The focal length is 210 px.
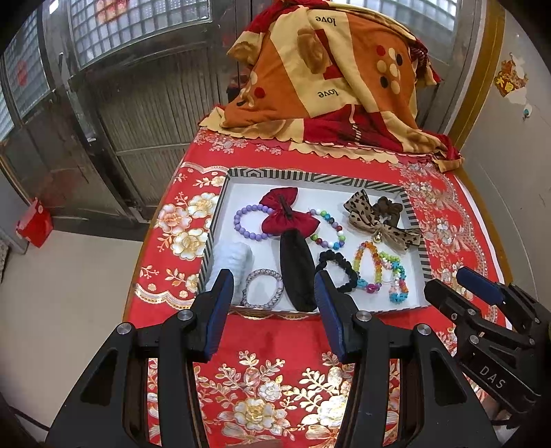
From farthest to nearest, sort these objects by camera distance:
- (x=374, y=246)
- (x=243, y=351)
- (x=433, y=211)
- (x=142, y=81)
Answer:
(x=142, y=81)
(x=433, y=211)
(x=374, y=246)
(x=243, y=351)

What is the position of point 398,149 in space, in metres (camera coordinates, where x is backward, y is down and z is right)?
(-0.462, -0.199, 0.331)

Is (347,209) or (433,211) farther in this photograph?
(433,211)

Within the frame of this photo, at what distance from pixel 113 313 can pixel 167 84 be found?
49.64 inches

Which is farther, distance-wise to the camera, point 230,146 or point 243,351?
point 230,146

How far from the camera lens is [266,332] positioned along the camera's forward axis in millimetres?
244

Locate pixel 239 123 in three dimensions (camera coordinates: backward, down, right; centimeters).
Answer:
(-47.4, -25.1, -8.2)

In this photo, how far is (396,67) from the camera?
394mm

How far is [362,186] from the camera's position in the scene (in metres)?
0.359

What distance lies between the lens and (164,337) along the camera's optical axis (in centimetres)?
6.2

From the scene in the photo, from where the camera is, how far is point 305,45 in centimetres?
38.5

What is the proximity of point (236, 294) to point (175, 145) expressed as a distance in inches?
32.62

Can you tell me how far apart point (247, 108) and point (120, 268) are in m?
1.258

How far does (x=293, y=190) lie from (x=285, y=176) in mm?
27

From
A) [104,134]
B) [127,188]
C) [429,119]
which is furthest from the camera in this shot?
[127,188]

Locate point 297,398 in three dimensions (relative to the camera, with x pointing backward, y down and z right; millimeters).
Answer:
(-193, 211, 30)

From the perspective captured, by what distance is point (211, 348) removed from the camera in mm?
69

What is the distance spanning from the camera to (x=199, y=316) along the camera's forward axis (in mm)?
78

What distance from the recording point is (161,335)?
0.062 meters

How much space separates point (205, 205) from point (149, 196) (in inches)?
39.77

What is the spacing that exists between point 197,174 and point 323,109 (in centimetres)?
35.2

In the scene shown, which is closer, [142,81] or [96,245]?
[142,81]

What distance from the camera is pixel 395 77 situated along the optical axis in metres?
0.406
